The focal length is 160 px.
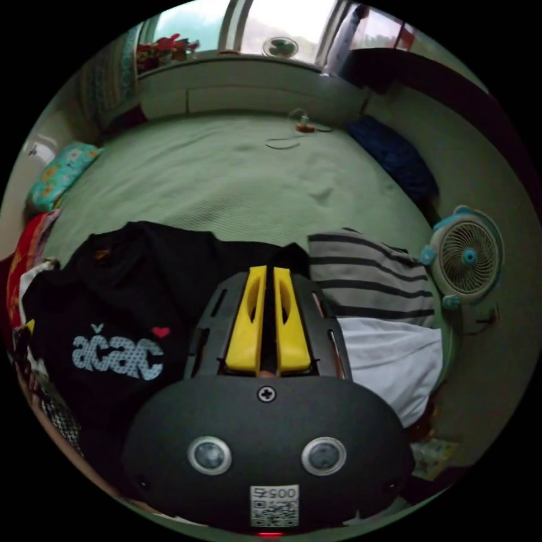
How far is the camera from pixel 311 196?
43.6cm

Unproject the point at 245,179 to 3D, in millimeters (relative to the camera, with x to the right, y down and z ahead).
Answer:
(-84, -290, 427)

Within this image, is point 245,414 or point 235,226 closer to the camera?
point 245,414

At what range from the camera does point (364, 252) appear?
0.762ft

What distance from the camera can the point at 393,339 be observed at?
0.583 ft

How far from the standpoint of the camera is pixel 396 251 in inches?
10.93

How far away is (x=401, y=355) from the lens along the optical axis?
0.547 feet

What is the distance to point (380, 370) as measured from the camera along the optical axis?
15.5 cm

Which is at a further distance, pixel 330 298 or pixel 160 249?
pixel 160 249

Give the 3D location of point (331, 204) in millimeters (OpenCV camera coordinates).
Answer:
(175, -213, 436)

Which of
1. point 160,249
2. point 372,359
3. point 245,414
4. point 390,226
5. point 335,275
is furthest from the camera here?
point 390,226

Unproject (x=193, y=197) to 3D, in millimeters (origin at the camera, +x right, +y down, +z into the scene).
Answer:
(-216, -210, 369)

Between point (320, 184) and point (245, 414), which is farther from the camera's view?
point (320, 184)

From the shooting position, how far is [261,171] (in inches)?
18.02

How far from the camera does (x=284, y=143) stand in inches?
23.33

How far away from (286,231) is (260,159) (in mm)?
359

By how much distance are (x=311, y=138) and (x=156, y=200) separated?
84.2cm

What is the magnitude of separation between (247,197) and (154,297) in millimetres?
327

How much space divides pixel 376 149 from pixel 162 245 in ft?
4.075

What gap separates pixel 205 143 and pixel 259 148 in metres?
0.253

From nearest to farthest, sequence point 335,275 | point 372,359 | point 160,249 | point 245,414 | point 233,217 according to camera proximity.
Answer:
point 245,414, point 372,359, point 335,275, point 160,249, point 233,217

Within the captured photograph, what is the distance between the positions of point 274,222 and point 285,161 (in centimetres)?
34.2

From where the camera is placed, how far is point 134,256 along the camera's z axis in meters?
0.275
